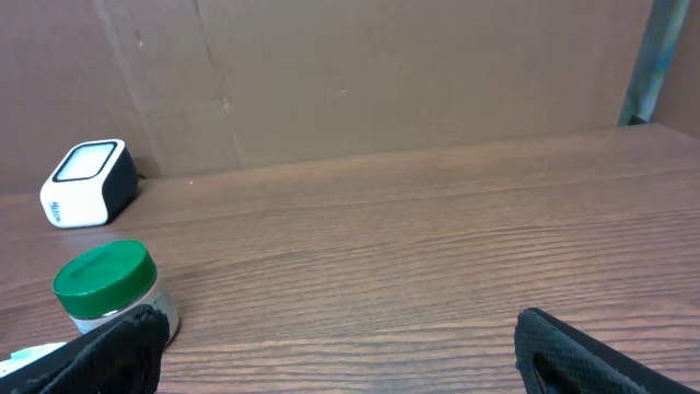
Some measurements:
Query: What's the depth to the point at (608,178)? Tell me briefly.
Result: Estimated at 469 millimeters.
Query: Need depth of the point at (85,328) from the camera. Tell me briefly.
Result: Approximately 265 millimeters.
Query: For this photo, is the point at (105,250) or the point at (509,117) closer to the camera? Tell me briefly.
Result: the point at (105,250)
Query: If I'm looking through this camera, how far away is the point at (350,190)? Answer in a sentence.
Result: The camera is 515 millimeters from the point at (350,190).
